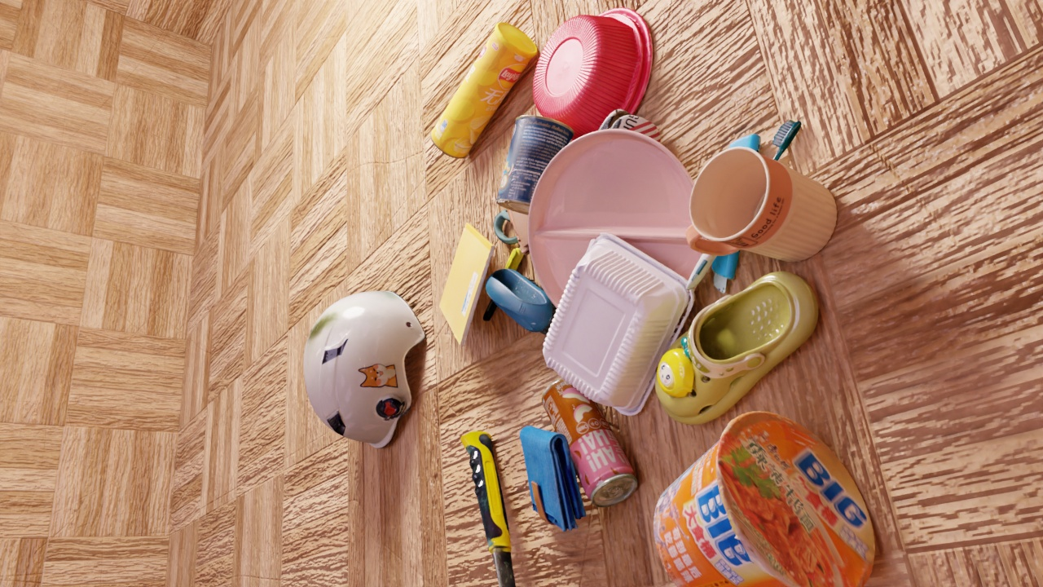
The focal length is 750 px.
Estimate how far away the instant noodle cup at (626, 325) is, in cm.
80.1
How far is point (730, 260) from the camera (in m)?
0.721
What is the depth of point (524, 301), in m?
0.954
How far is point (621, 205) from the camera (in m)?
0.813
